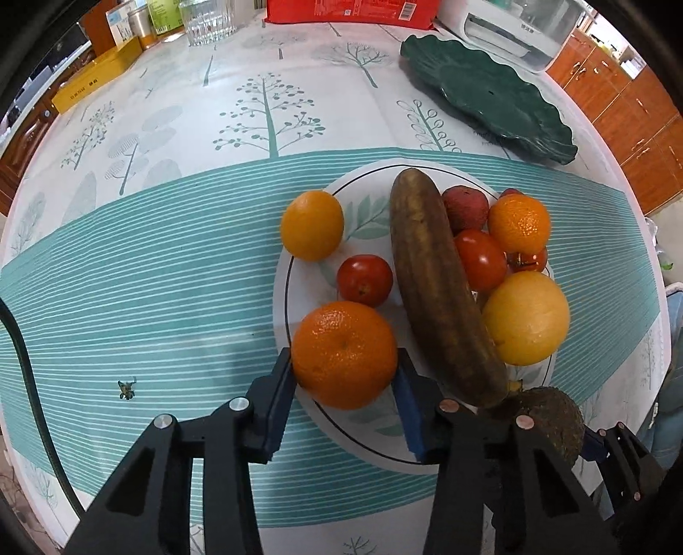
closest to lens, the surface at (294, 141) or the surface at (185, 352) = the surface at (185, 352)
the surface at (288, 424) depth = 0.12 meters
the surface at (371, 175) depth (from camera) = 0.16 meters
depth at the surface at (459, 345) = 0.10 meters
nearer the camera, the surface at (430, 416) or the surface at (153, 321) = the surface at (430, 416)
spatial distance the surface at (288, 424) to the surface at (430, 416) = 0.08 meters
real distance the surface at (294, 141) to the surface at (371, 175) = 0.06 meters
